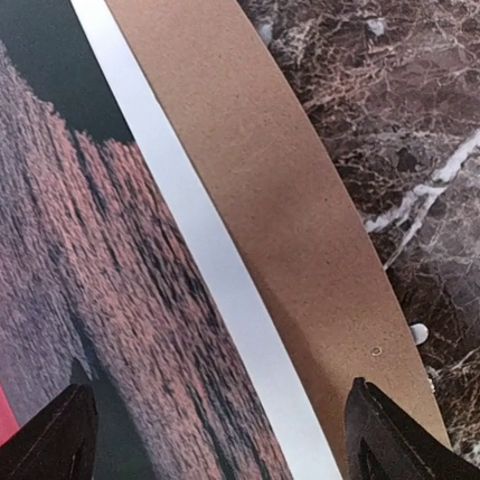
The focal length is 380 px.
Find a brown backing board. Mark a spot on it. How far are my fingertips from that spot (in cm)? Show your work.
Where the fingertips would meet: at (221, 406), depth ≈ 9.4 cm
Brown backing board: at (253, 144), depth ≈ 13.8 cm
Forward = object depth - fingertip depth = 13.8 - 9.4 = 4.4 cm
Right of the fingertips ≈ 1.2 cm
Down from the fingertips ≈ -7.6 cm
Straight-line distance = sqrt(forward^2 + right^2 + down^2) = sqrt(4.4^2 + 1.2^2 + (-7.6)^2) = 8.9 cm
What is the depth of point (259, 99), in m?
0.138
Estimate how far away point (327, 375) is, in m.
0.123
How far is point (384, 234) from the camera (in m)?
0.125
